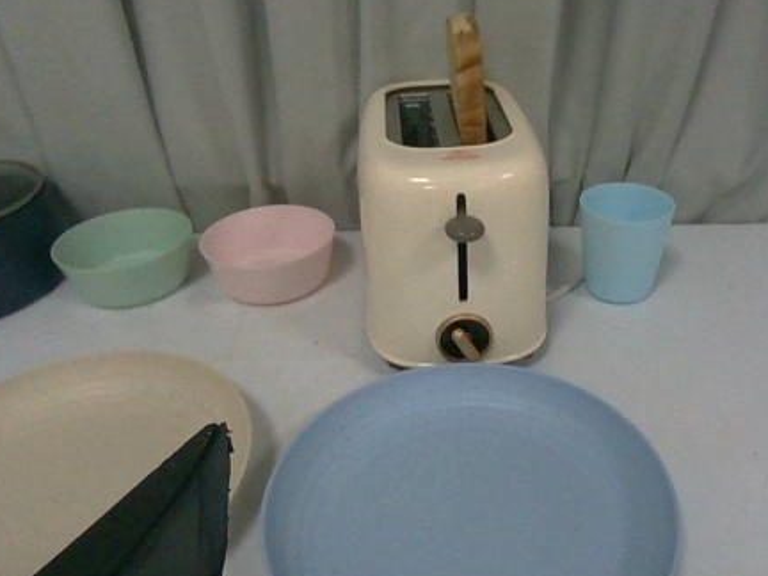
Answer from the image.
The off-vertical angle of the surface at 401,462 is 88 degrees.
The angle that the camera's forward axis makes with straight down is 58 degrees.
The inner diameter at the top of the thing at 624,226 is 0.078 m.
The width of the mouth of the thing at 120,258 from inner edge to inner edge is 0.101 m.
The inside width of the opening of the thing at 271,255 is 0.101 m.
